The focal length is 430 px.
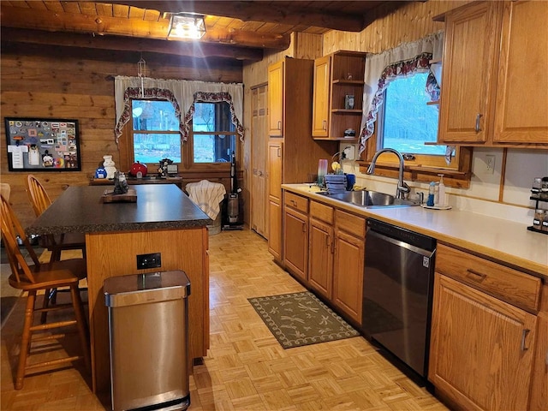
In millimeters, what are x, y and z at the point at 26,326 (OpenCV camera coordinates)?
(-1309, 640, 2262)

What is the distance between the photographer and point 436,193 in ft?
9.32

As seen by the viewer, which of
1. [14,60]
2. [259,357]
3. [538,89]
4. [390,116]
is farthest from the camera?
[14,60]

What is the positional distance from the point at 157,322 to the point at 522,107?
1.99m

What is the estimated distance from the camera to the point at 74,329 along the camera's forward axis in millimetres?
2941

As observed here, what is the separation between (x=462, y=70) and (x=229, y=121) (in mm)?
4370

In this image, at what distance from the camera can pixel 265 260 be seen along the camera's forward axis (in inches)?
184

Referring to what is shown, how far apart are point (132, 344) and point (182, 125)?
438cm

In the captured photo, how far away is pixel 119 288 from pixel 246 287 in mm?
1949

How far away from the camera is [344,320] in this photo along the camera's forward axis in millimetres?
3189

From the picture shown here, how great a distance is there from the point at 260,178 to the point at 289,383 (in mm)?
3585

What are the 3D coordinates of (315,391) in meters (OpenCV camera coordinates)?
(0.22, 1.00, 2.31)

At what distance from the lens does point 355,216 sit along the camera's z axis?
2.91m

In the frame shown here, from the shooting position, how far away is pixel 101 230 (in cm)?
211

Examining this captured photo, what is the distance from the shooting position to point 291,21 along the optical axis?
12.4ft

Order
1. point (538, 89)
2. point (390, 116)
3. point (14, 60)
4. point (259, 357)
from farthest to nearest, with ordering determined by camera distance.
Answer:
point (14, 60)
point (390, 116)
point (259, 357)
point (538, 89)

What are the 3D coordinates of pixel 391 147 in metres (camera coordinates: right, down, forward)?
(0.99, -0.48, 3.58)

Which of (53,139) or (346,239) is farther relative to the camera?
(53,139)

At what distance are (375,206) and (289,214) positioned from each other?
1.28 meters

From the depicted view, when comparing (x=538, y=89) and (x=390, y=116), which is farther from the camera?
(x=390, y=116)

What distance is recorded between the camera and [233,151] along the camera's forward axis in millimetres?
6422

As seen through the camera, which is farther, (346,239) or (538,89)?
(346,239)

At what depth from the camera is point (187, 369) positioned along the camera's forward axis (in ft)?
7.02
